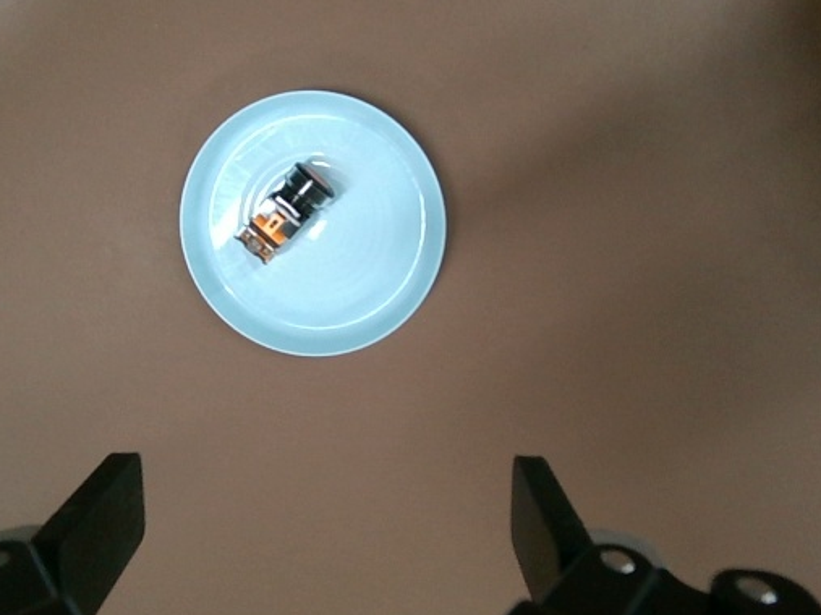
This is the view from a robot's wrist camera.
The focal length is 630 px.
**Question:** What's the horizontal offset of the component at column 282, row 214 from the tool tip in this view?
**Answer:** 1.8 inches left

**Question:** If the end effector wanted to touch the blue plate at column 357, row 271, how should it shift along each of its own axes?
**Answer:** 0.1 inches right, 1.0 inches up and 11.4 inches forward

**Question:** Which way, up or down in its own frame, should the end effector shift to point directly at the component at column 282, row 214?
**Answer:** Up

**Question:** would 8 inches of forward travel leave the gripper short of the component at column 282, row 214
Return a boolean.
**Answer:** True

